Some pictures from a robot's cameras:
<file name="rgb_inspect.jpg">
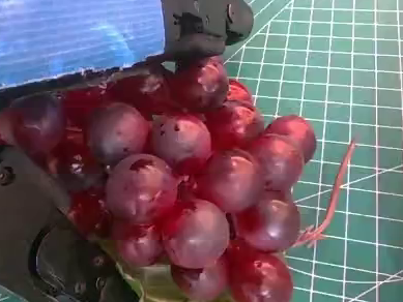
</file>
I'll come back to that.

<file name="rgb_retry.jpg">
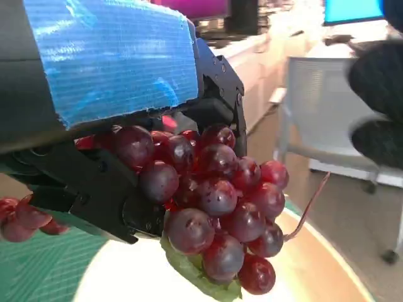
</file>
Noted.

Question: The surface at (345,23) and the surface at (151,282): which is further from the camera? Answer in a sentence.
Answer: Depth comparison of the surface at (345,23) and the surface at (151,282): the farther is the surface at (345,23).

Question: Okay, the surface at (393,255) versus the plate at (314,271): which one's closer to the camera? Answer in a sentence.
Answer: In the depth comparison of the surface at (393,255) and the plate at (314,271), the closer one is the plate at (314,271).

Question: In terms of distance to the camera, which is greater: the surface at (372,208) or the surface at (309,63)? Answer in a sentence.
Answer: Of the surface at (372,208) and the surface at (309,63), the more distant from the viewpoint is the surface at (372,208).

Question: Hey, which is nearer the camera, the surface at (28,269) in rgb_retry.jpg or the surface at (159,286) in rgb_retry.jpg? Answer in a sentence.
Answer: Out of the surface at (28,269) in rgb_retry.jpg and the surface at (159,286) in rgb_retry.jpg, closest to the camera is the surface at (159,286) in rgb_retry.jpg.

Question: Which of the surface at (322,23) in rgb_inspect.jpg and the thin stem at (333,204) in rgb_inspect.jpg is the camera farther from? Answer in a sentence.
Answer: Ranking the surface at (322,23) in rgb_inspect.jpg and the thin stem at (333,204) in rgb_inspect.jpg by depth, the farther comes out as the surface at (322,23) in rgb_inspect.jpg.

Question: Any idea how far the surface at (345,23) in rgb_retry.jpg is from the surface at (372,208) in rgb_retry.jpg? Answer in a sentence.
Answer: The distance separating the surface at (345,23) in rgb_retry.jpg and the surface at (372,208) in rgb_retry.jpg is roughly 103.0 centimetres.

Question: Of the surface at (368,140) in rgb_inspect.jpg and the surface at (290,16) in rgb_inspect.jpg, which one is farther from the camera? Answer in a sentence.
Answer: Measured from the camera, the farther of the surface at (290,16) in rgb_inspect.jpg and the surface at (368,140) in rgb_inspect.jpg is the surface at (290,16) in rgb_inspect.jpg.

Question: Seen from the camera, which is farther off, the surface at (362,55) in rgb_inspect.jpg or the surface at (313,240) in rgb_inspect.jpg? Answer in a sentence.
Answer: Of the surface at (362,55) in rgb_inspect.jpg and the surface at (313,240) in rgb_inspect.jpg, the more distant from the viewpoint is the surface at (362,55) in rgb_inspect.jpg.

